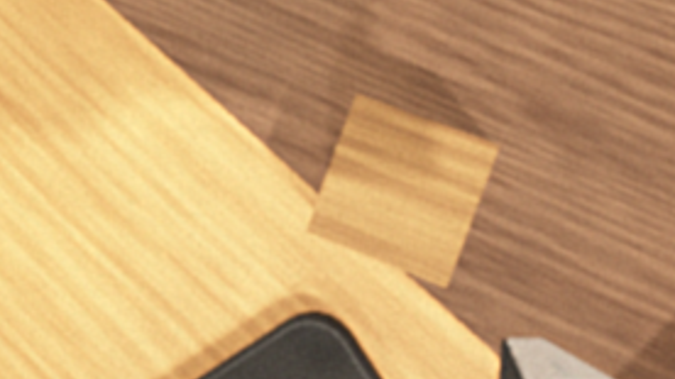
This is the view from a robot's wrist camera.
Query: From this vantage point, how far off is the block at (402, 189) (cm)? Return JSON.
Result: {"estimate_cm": 21.1}
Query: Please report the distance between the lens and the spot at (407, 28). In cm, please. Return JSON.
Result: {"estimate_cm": 23.9}
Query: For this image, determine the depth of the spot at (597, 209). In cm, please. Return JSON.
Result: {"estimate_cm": 23.5}
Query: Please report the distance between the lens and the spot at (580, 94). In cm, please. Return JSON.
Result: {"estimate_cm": 23.5}
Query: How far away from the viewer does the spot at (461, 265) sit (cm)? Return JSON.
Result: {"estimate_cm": 23.9}
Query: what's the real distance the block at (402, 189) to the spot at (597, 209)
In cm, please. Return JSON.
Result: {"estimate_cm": 5.0}
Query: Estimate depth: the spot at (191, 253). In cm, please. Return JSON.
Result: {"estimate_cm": 24.6}
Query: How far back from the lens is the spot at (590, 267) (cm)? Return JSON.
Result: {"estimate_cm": 23.6}
